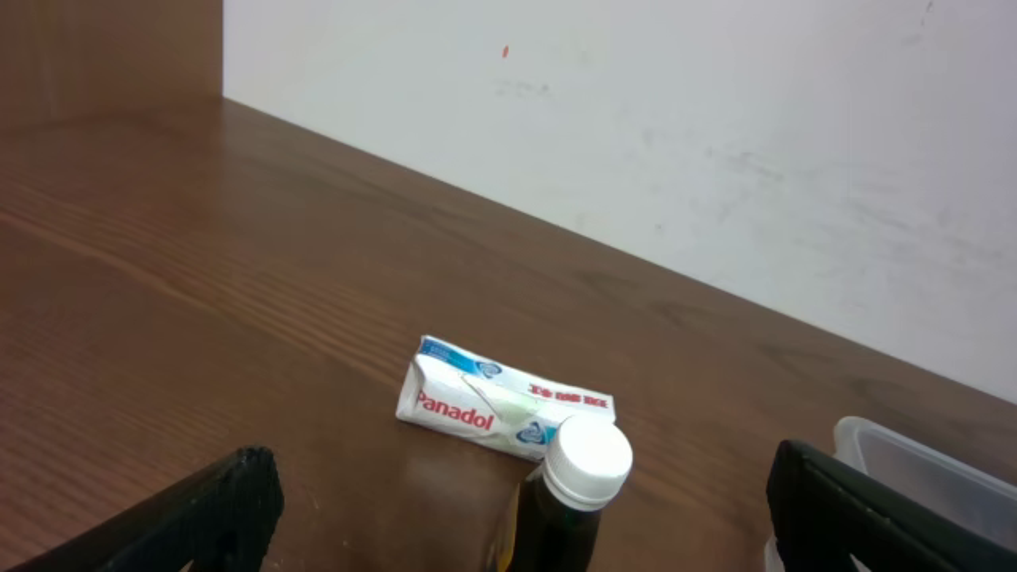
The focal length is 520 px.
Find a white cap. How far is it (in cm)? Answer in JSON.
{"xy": [588, 461], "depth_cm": 18.3}
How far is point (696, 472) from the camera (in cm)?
35.2
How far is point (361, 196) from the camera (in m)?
0.556
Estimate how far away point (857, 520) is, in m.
0.071
